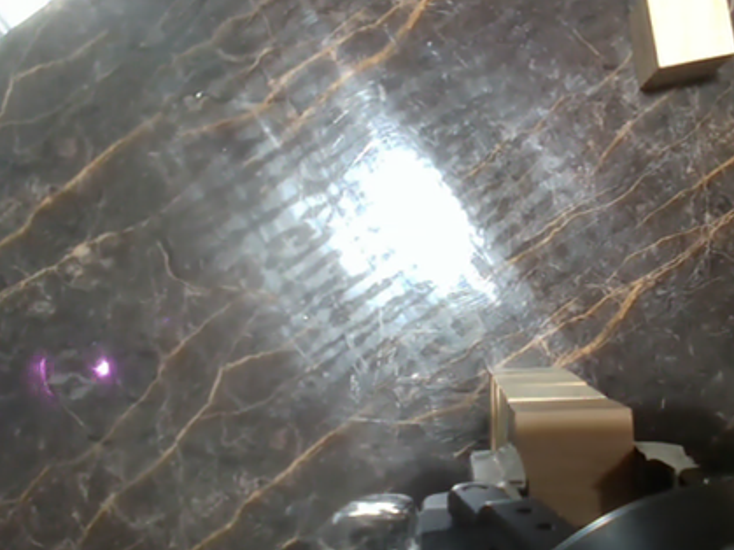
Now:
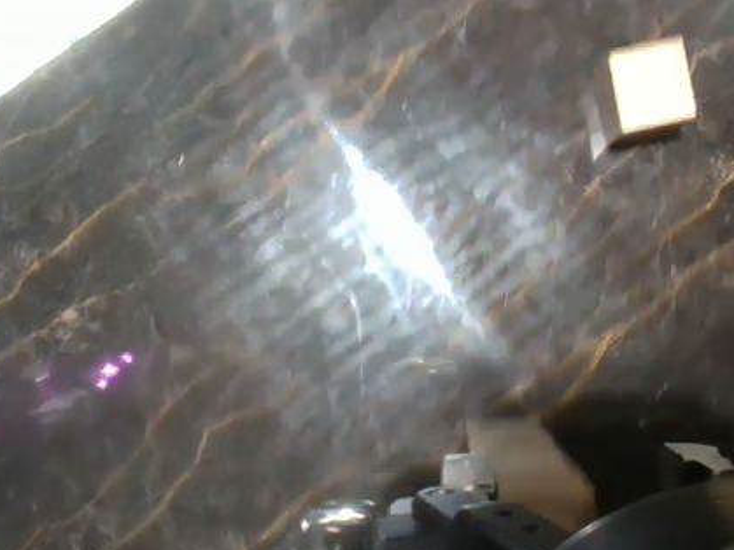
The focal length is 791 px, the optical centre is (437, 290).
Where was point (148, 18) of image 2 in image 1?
out of view
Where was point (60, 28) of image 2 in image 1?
out of view
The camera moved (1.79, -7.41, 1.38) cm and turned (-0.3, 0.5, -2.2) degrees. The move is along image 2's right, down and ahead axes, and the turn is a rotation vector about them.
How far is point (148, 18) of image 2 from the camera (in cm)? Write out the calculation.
Match in image 1: out of view, so can't triangulate
Estimated depth ≈ 31.6 cm
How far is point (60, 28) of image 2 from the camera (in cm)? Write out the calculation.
Match in image 1: out of view, so can't triangulate
Estimated depth ≈ 31.7 cm
